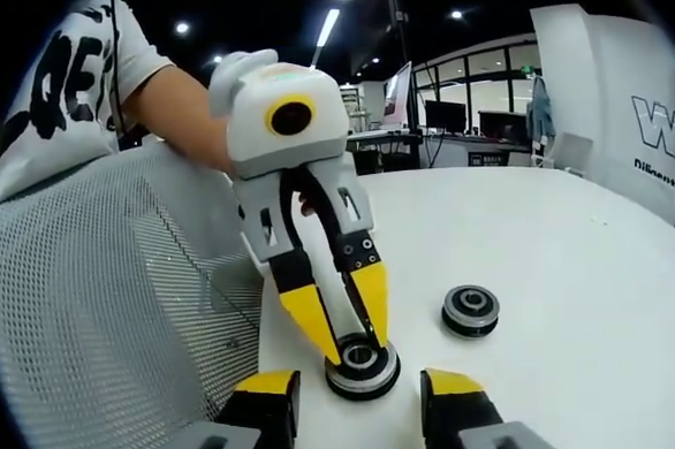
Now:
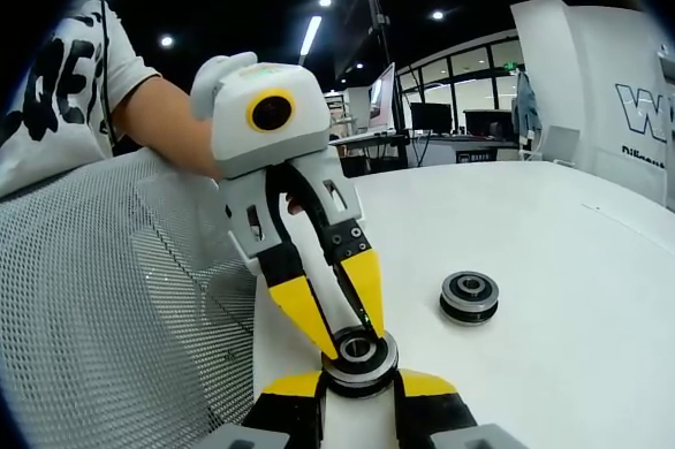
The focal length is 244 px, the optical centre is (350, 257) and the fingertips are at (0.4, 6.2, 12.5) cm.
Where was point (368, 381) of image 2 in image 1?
[368, 386]
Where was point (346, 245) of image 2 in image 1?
[356, 256]
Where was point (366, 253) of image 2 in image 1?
[376, 266]
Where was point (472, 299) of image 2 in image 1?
[473, 315]
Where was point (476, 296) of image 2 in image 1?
[477, 311]
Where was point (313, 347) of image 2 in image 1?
[318, 351]
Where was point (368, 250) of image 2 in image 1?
[377, 262]
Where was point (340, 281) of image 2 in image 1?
[348, 289]
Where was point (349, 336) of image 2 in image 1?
[352, 343]
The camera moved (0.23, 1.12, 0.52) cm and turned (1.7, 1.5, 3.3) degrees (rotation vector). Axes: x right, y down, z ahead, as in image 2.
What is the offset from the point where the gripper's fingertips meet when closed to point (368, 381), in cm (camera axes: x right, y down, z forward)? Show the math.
Match in image 1: (368, 386)
Lens distortion: too large to triangulate
Depth ≈ 10.7 cm
Right of the camera ≈ 0.9 cm
Down from the camera ≈ 6.0 cm
Offset = (right, down, depth) − fingertips = (0.9, 6.0, 10.7) − (0.4, 6.2, 12.5) = (0.5, -0.2, -1.8) cm
Is that point where the fingertips would close? yes
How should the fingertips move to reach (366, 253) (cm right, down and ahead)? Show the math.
Match in image 1: (376, 266)
Lens distortion: small
Corrected for the turn = (376, 266) rotated by (-1.7, -1.5, -3.3) degrees = (370, 272)
Shift in y = 272 − 253 = 19 px
Pixels from centre = 272 − 257 = 15 px
Depth = (focal length × move down − pixels from centre × move ahead) / shift = (244 × 1.12 − 15 × 0.52) / 19 = (273.28 − 7.8) / 19 = 265.48 / 19 = 14.0 cm
Right of the camera = (x − centre x) × depth / focal length = (366 − 350) × 14.0 / 244 = 0.9 cm
Down from the camera = (y − centre y) × depth / focal length = (253 − 257) × 14.0 / 244 = -0.2 cm
Offset = (right, down, depth) − fingertips = (0.9, -0.2, 14.0) − (0.4, 6.2, 12.5) = (0.5, -6.4, 1.5) cm
Is that point where the fingertips would close? no
